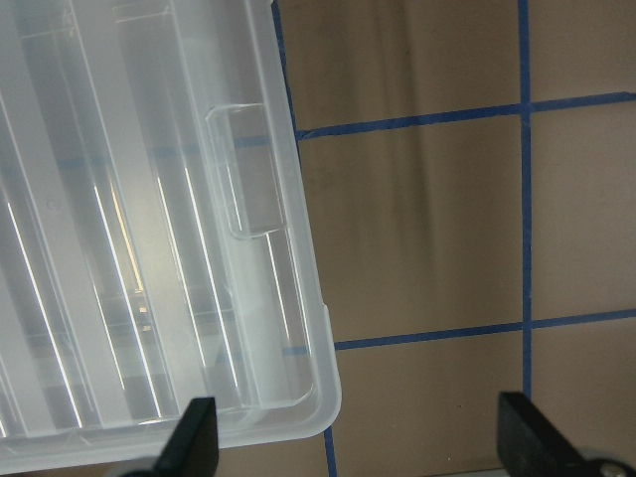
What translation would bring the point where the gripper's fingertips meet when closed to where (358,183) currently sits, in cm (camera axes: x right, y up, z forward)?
(2.5, 11.4, 32.0)

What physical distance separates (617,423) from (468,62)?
1.526 ft

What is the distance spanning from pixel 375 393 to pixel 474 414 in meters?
0.124

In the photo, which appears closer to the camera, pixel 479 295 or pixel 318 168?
pixel 318 168

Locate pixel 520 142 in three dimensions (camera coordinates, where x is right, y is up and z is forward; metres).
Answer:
(0.201, 0.095, 0.471)

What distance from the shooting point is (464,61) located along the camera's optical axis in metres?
0.452

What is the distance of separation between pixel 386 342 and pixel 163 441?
0.256 m

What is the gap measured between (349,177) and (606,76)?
27.5 centimetres

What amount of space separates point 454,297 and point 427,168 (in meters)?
0.148

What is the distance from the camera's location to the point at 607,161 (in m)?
0.477

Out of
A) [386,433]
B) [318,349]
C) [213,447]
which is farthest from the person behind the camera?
[386,433]

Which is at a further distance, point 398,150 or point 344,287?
point 344,287

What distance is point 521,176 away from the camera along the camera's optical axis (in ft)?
1.575

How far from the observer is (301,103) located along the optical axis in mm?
459

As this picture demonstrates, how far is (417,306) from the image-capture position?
51.4 centimetres

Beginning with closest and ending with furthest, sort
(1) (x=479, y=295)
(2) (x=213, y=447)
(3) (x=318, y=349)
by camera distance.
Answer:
(2) (x=213, y=447), (3) (x=318, y=349), (1) (x=479, y=295)

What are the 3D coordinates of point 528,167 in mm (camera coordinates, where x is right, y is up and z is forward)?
(212, 71, 478)

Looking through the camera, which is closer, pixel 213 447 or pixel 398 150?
pixel 213 447

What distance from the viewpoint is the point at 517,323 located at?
1.706ft

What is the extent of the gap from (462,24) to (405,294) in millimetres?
282

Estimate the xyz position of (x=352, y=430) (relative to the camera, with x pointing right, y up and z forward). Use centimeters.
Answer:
(3.4, -23.5, 55.2)

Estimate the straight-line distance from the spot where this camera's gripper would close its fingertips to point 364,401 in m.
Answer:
0.408

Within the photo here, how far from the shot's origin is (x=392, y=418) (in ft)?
1.801

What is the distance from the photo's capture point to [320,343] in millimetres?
325

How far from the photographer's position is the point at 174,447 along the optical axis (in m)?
0.115

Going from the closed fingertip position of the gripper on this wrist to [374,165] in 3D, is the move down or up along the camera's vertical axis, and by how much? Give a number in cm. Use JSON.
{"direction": "up", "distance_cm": 13.2}

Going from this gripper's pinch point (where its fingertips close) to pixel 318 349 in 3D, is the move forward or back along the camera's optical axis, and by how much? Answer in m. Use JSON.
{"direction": "forward", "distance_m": 0.166}
